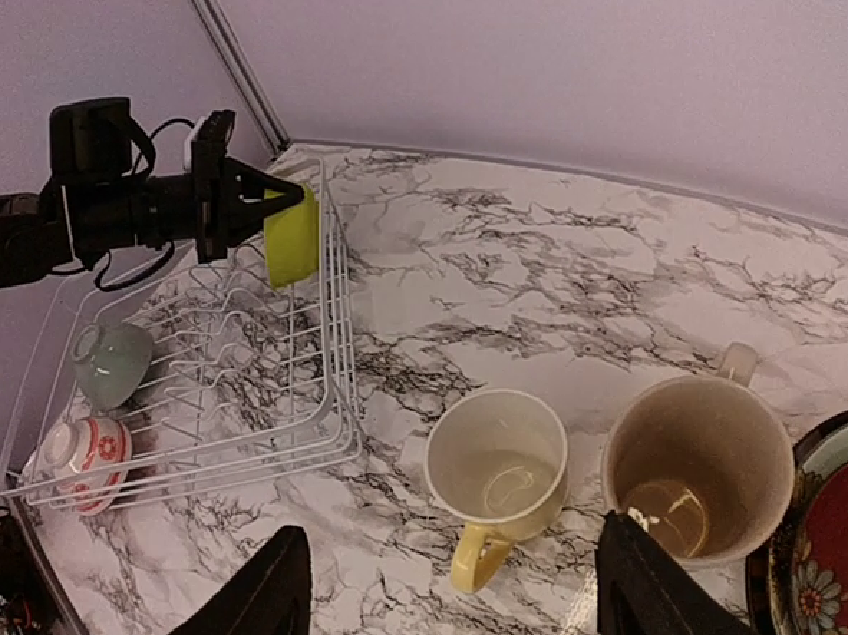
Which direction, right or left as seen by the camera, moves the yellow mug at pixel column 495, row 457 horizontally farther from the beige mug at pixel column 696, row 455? Left.
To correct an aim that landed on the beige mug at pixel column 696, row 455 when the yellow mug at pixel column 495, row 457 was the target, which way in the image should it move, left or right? Left.
